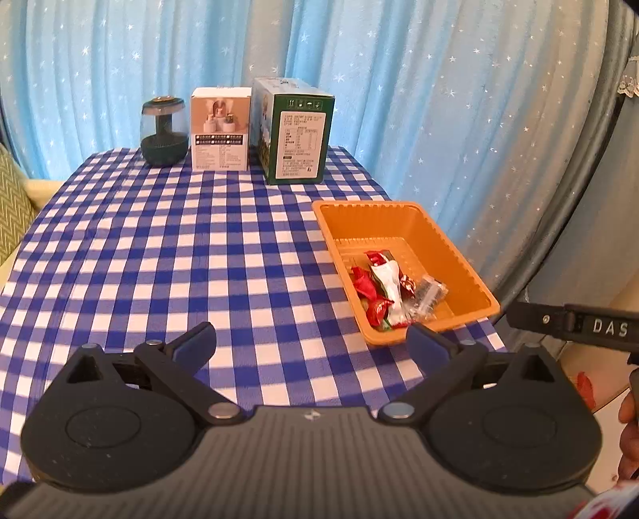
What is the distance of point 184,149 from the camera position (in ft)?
2.177

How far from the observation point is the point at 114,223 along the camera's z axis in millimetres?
464

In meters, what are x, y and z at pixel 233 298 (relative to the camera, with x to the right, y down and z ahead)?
(-0.107, 0.062, 0.395)

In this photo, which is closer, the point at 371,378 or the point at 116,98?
the point at 371,378

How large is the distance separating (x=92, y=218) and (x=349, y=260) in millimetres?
493

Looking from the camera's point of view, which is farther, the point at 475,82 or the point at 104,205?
the point at 475,82

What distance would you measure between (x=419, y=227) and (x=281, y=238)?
249 mm

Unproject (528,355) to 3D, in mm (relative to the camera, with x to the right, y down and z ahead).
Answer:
(68, 32, 71)

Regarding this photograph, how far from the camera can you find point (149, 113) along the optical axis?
0.572m

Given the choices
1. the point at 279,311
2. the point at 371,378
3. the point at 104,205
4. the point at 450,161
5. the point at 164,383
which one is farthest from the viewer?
the point at 450,161

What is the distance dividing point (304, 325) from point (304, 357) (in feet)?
0.158

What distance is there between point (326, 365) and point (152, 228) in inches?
14.61

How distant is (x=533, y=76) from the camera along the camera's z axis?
69.2cm

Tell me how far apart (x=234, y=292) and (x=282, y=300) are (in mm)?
68

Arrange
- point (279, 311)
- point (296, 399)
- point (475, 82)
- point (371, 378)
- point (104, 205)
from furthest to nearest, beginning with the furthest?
1. point (475, 82)
2. point (104, 205)
3. point (279, 311)
4. point (371, 378)
5. point (296, 399)

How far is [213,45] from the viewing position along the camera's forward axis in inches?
28.78

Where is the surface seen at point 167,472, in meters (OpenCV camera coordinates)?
(-0.026, 0.039, 0.038)

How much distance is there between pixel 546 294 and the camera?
965mm

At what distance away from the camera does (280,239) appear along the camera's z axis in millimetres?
502

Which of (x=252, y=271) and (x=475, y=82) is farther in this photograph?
(x=475, y=82)

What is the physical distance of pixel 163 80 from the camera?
0.753 meters

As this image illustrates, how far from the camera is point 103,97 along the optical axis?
0.774m

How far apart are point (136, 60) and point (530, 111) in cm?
139.5
